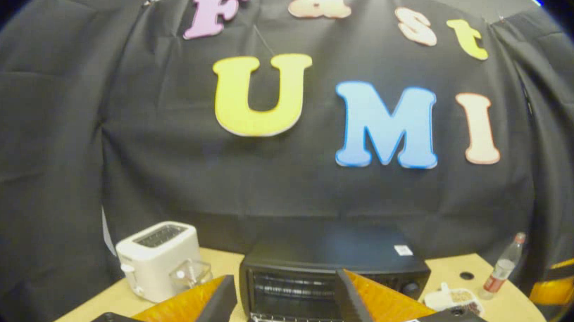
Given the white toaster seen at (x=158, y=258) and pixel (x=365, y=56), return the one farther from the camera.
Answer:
Pixel (x=365, y=56).
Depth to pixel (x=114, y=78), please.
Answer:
69.7 centimeters.
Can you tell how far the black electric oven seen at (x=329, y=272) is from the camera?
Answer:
32.3 centimeters.
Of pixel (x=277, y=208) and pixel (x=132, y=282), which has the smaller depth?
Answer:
Pixel (x=132, y=282).
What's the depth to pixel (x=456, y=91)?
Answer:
62.8 centimeters.
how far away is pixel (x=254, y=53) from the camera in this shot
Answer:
70.6 centimeters.
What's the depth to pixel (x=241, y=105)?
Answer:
71.1 centimeters.
